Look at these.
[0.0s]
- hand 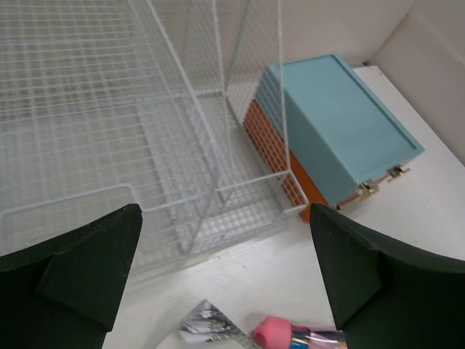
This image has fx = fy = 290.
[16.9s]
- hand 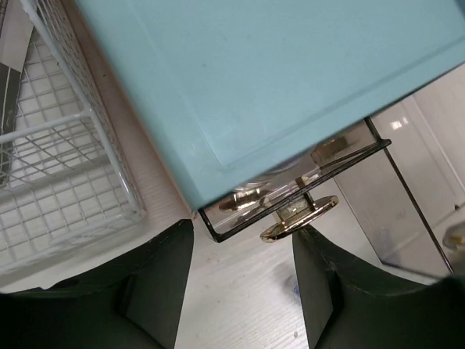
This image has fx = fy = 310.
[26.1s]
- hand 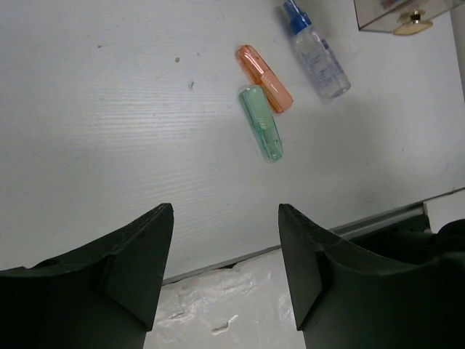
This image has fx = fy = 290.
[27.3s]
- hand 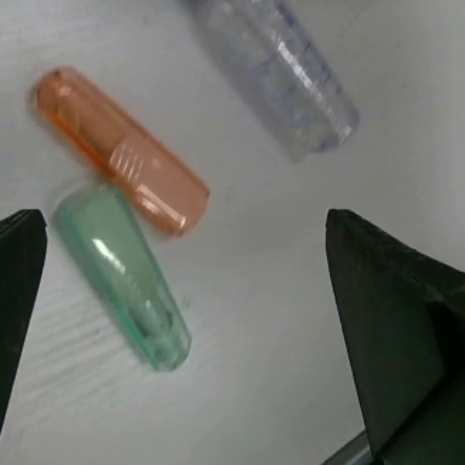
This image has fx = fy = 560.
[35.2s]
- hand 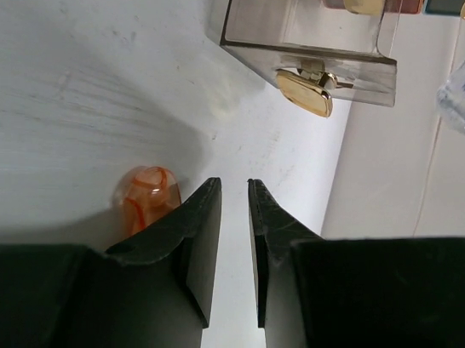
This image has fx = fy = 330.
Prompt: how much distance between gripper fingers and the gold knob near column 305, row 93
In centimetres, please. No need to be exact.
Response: 5 cm

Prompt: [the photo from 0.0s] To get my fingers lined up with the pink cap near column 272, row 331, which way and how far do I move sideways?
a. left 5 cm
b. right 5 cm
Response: b

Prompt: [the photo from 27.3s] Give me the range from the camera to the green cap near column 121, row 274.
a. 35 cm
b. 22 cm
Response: b

